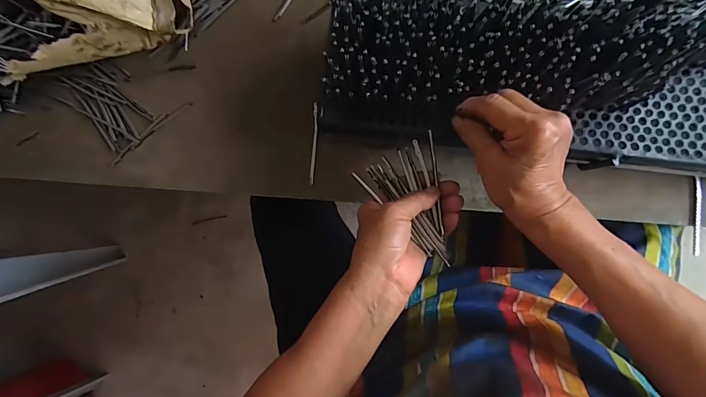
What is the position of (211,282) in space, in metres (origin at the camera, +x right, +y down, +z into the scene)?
(-0.398, 0.235, 1.017)

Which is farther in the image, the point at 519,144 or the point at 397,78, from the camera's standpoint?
the point at 397,78

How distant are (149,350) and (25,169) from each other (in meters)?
0.673

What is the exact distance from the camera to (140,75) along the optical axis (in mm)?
498

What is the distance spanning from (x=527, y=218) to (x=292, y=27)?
1.234ft

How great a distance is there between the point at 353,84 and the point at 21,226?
4.274 ft

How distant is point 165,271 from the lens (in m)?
1.019

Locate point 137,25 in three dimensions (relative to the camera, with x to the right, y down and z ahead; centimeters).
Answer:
(-26.2, -21.1, 44.0)

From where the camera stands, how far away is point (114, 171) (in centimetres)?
49.3

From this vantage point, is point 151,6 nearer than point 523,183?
No

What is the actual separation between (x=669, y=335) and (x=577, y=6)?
0.279m

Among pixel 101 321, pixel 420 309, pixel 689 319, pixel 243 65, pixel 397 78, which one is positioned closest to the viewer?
pixel 689 319

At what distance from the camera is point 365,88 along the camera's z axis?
34.6 cm

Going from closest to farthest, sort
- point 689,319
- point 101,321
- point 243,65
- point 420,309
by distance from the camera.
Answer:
point 689,319 < point 420,309 < point 243,65 < point 101,321

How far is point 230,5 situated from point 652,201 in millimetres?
584

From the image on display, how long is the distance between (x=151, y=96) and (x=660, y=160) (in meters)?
0.601

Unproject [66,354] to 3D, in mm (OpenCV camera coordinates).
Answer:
(-806, 439, 1015)

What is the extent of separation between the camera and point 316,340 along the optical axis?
0.308m

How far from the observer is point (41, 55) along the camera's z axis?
1.473 feet

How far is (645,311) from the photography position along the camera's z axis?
0.262 meters

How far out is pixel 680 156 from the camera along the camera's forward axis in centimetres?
35.0

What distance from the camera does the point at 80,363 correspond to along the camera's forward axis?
106.1 centimetres
